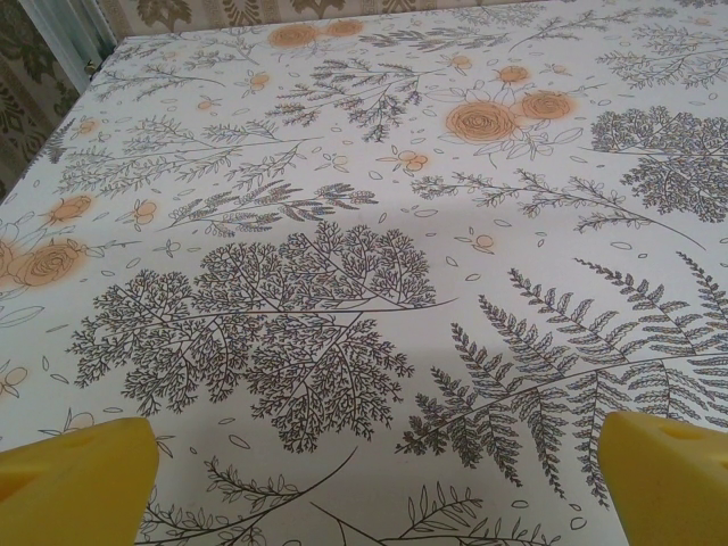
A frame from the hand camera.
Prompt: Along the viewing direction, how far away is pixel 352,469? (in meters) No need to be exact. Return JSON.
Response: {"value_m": 0.15}

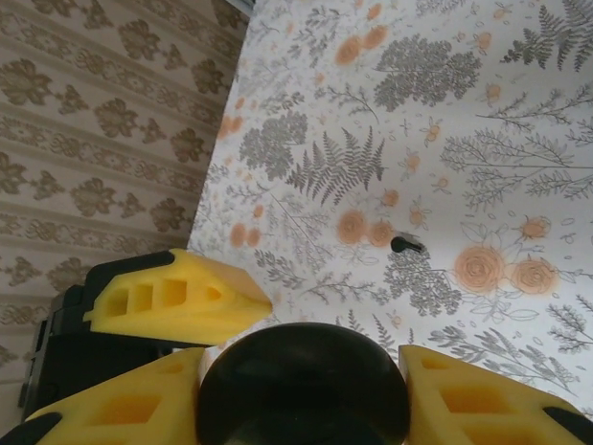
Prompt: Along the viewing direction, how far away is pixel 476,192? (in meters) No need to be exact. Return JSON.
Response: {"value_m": 0.34}

